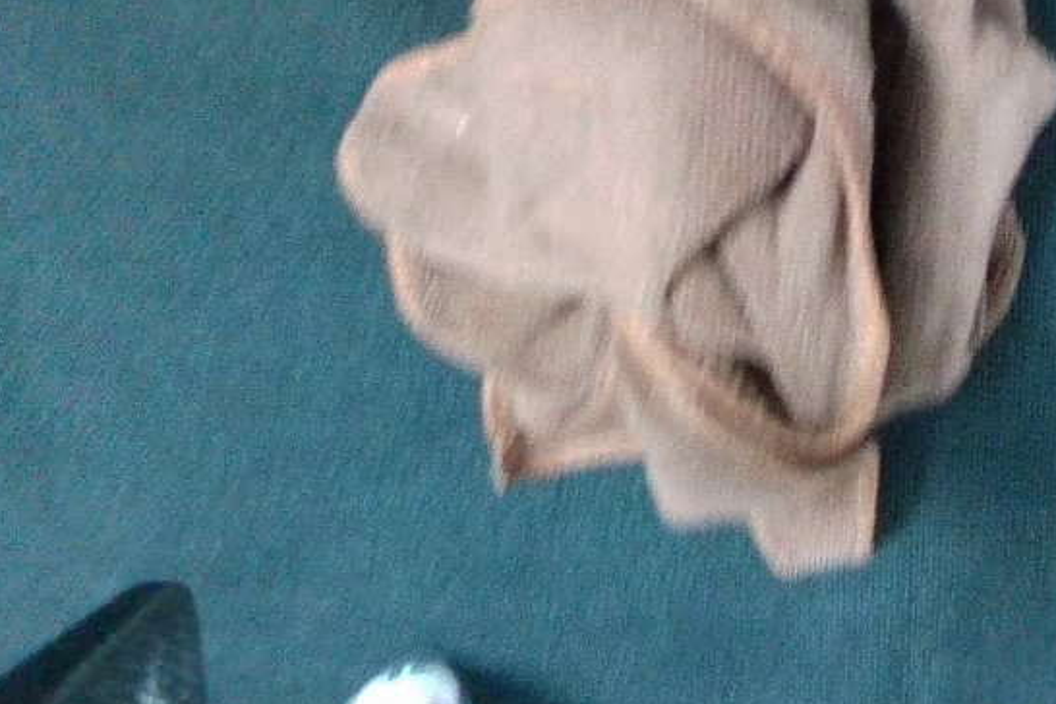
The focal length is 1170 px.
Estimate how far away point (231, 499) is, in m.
0.284
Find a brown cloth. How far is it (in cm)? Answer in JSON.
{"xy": [617, 186], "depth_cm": 17.1}
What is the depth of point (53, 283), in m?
0.268
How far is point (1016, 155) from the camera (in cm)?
20.8
